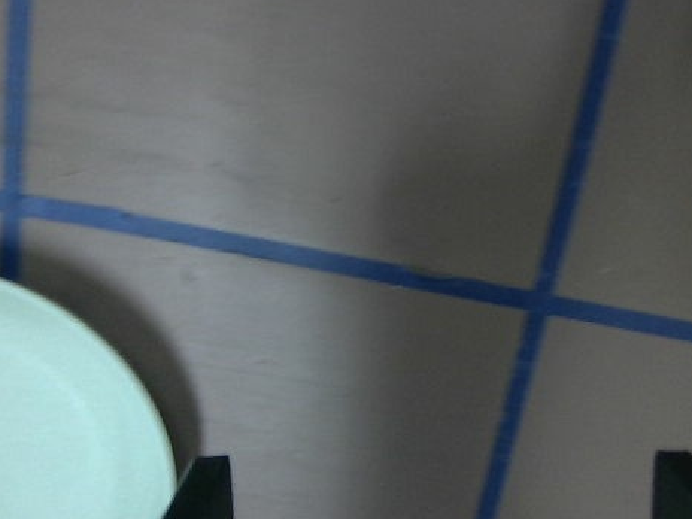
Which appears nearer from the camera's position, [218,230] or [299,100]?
[299,100]

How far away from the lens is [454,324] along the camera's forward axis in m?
0.319

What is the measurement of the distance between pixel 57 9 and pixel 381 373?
21.3 cm

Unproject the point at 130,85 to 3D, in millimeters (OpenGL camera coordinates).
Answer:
(-92, 74, -297)

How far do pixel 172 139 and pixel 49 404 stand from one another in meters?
0.144

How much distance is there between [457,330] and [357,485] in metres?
0.096

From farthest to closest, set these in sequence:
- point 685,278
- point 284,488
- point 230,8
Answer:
point 284,488, point 685,278, point 230,8

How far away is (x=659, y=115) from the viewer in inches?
11.11

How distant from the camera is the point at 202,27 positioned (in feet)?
0.941

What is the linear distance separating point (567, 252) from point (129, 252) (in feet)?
0.649

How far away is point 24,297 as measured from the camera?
0.317 m

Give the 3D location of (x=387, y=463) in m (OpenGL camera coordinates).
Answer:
(0.020, -0.100, -0.345)

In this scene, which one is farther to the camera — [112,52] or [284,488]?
[284,488]

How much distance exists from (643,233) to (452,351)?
10.1cm

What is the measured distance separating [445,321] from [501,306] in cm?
2.7

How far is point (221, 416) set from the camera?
343 millimetres

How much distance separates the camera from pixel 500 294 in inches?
12.33

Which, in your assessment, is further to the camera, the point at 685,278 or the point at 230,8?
the point at 685,278

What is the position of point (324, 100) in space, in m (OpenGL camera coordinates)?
(-0.009, 0.068, -0.292)

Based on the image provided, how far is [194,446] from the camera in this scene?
0.349 metres

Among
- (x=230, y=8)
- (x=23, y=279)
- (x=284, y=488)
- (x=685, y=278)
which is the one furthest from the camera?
(x=284, y=488)

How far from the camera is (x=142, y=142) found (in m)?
0.304

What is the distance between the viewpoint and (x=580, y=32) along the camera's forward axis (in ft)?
0.900
